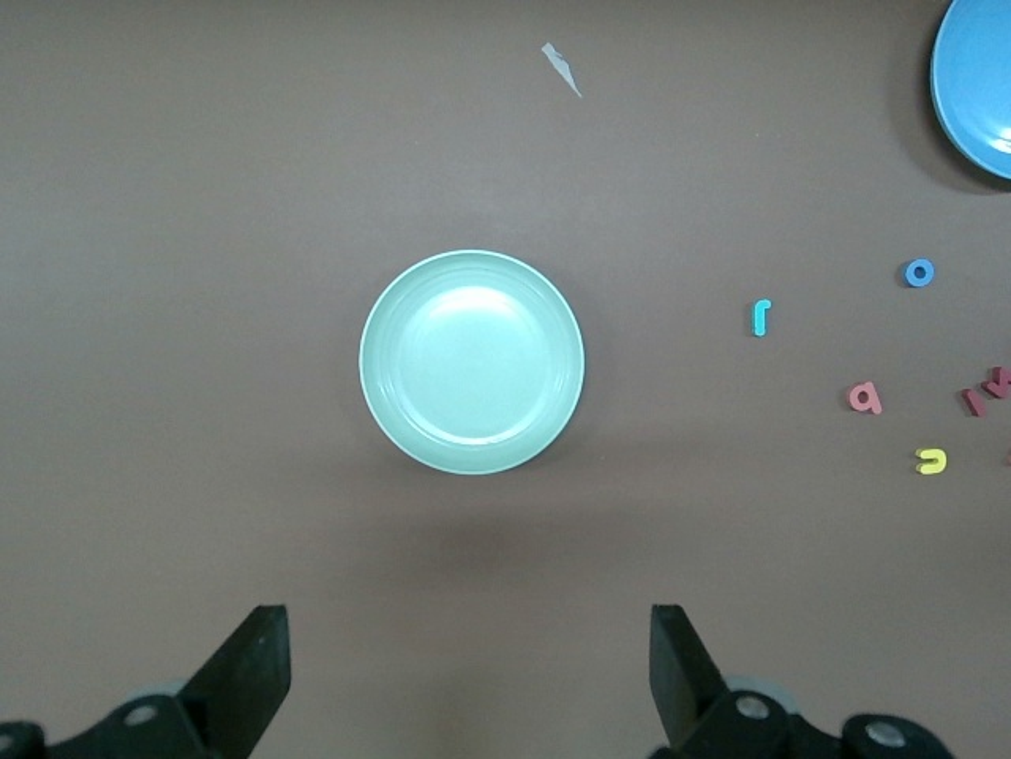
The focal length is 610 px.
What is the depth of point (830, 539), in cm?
58.1
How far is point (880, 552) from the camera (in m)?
0.583
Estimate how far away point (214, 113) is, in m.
0.536
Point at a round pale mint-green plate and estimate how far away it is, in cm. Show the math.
Location: (471, 343)
Endpoints: (360, 362), (583, 362)
Size in pixels = 583 - 360 = 223 px
Actual size: about 19.6 cm
Depth = focal length * actual size / size in pixels = 610 * 19.6 / 223 = 53.6 cm
